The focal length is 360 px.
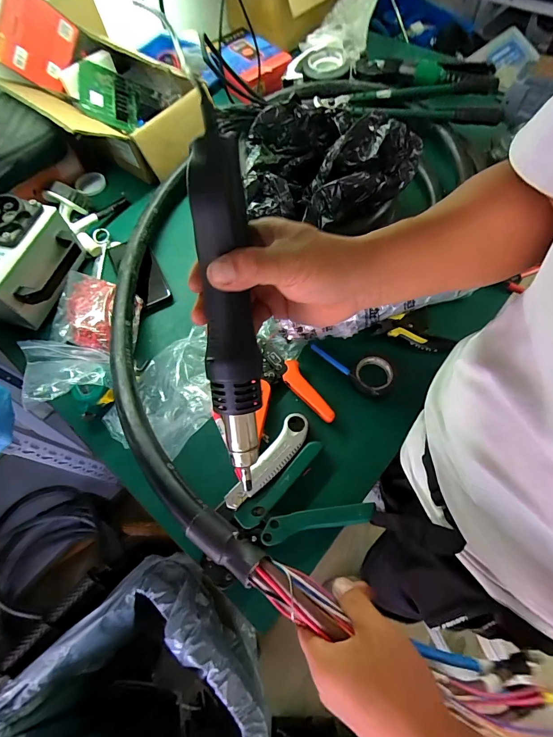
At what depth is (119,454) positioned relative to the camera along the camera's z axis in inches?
18.71

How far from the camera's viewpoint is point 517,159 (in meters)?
0.272

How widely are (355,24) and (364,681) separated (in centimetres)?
115.3

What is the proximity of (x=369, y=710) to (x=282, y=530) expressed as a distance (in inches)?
8.29

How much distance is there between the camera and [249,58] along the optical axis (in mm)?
803

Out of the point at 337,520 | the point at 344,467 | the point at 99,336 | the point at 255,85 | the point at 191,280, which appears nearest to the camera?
the point at 191,280

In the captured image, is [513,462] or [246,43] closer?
[513,462]

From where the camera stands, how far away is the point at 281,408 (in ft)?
1.712

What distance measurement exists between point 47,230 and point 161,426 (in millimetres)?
369

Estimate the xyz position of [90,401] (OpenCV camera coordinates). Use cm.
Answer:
(-27.0, 4.8, 51.6)

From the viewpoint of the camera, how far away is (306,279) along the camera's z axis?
0.240 meters

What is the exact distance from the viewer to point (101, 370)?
523mm

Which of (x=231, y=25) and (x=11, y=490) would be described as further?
(x=11, y=490)

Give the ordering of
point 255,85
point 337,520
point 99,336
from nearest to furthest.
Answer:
point 337,520, point 99,336, point 255,85

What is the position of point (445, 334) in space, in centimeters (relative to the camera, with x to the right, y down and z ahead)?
(26.1, -5.3, 54.9)

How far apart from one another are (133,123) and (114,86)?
0.252ft

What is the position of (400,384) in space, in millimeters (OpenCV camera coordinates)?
(187, 24, 534)

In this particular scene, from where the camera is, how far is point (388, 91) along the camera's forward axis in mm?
735

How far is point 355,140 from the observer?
0.586 meters

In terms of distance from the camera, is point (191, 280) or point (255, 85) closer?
point (191, 280)

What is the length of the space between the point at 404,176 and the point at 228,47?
61.4cm

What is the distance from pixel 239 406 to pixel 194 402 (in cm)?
22.2

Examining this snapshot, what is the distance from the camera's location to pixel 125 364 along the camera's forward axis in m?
0.484
